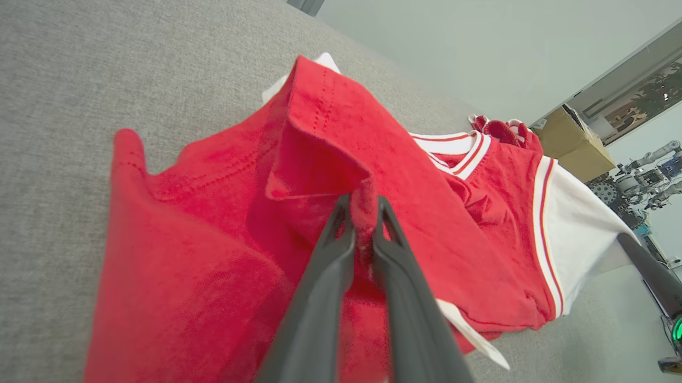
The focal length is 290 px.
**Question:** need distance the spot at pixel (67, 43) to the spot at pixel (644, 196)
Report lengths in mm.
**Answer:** ~3261 mm.

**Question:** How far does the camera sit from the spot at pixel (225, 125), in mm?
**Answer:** ~161 mm.

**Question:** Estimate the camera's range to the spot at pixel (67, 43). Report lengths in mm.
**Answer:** ~135 mm.

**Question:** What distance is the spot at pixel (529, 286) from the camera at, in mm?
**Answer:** ~230 mm.

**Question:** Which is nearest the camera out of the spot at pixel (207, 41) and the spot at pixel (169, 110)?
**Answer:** The spot at pixel (169, 110).

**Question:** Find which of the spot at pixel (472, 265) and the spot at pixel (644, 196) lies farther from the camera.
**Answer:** The spot at pixel (644, 196).

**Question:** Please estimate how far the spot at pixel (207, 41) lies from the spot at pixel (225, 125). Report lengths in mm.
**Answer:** ~72 mm.

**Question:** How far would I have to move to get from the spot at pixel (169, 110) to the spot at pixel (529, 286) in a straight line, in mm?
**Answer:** ~281 mm.

